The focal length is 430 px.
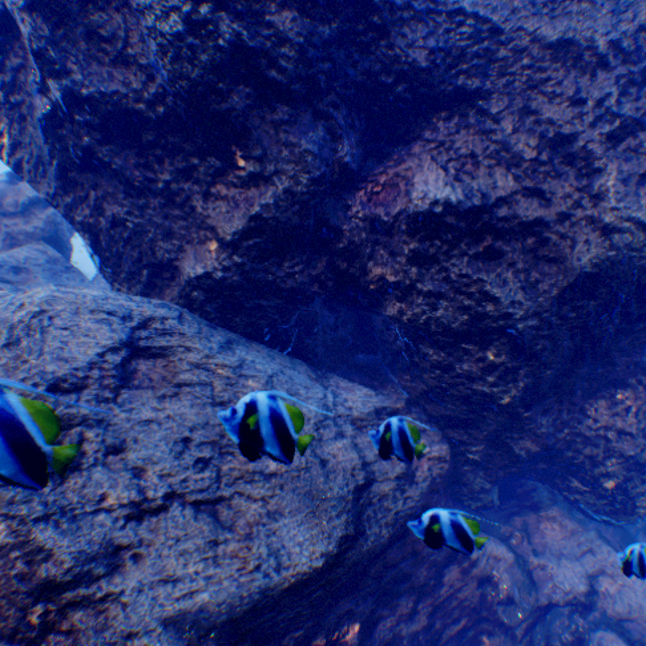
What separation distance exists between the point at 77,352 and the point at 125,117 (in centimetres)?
179

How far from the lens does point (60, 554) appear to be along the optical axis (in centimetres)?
266

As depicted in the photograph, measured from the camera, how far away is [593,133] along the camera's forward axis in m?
3.14

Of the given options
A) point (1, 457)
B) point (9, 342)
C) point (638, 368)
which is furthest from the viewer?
point (638, 368)

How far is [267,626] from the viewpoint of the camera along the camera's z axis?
311 centimetres

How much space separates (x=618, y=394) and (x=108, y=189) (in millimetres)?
5144

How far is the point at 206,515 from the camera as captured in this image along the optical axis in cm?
302

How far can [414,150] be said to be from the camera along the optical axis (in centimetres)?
353

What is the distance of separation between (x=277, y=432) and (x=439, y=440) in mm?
2582

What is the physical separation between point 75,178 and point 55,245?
286 cm

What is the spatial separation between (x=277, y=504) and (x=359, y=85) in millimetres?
3262

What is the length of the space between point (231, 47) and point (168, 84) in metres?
0.53

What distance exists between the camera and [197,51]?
284 centimetres

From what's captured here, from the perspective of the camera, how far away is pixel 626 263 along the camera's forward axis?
3253 millimetres

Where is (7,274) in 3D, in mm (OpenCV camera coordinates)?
(-3641, -560, 5075)

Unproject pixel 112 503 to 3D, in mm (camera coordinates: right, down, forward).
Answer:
(-1354, 1166, 2806)

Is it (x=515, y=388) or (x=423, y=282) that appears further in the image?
(x=515, y=388)

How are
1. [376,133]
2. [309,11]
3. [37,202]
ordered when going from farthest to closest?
[37,202]
[376,133]
[309,11]

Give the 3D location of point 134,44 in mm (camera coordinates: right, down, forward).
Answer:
(-1289, -1919, 2988)

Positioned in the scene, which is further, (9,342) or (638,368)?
(638,368)

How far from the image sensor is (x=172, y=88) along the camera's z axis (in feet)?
9.91

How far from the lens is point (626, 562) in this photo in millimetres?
2648
